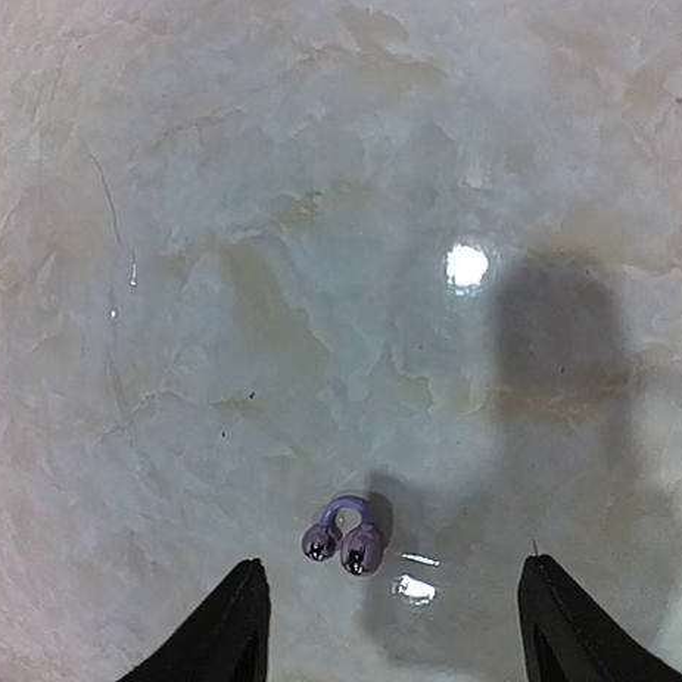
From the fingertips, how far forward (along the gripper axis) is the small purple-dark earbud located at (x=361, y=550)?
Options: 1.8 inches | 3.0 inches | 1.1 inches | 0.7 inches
1.8 inches
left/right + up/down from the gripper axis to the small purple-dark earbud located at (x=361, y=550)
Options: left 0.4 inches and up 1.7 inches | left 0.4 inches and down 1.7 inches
left 0.4 inches and down 1.7 inches
